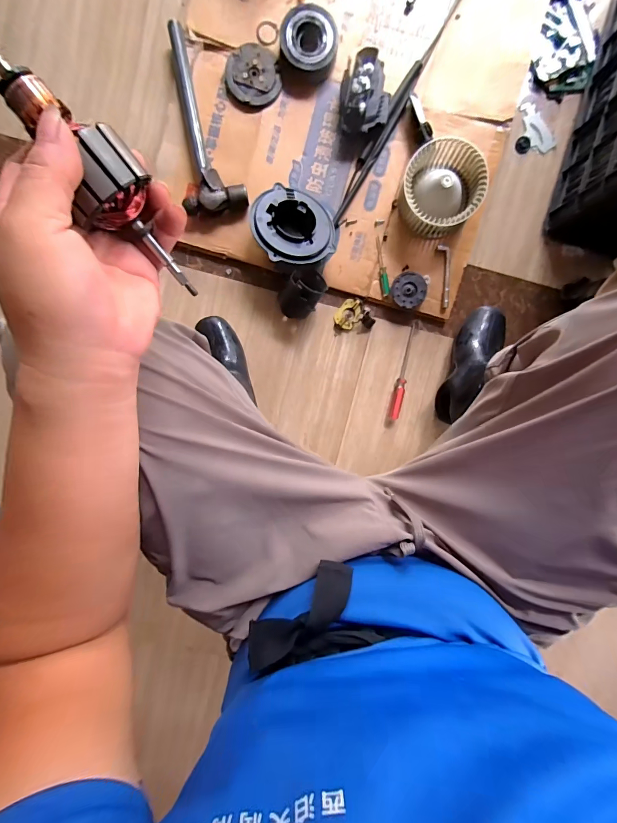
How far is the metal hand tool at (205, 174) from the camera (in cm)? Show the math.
Edges: (175, 19), (194, 214)
Physical size parallel to the image plane: about 36.5 cm
Apparent size = sqrt((194 - 175)^2 + (214 - 19)^2) = 196 px
Focal length: about 350 px
Distance = focal length * physical size / apparent size = 350 * 36.5 / 196 = 65.2 cm
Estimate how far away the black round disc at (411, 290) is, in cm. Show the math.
Edges: (408, 270), (408, 311)
Physical size parallel to the image plane: about 8.2 cm
Apparent size = 311 - 270 = 41 px
Distance = focal length * physical size / apparent size = 350 * 8.2 / 41 = 70.0 cm
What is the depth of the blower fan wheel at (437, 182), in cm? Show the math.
Edges: (441, 137), (441, 237)
Physical size parallel to the image plane: about 18.9 cm
Apparent size = 237 - 137 = 100 px
Distance = focal length * physical size / apparent size = 350 * 18.9 / 100 = 66.1 cm
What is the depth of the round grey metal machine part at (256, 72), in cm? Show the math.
Edges: (253, 42), (253, 109)
Physical size parallel to the image plane: about 12.7 cm
Apparent size = 109 - 42 = 67 px
Distance = focal length * physical size / apparent size = 350 * 12.7 / 67 = 66.3 cm
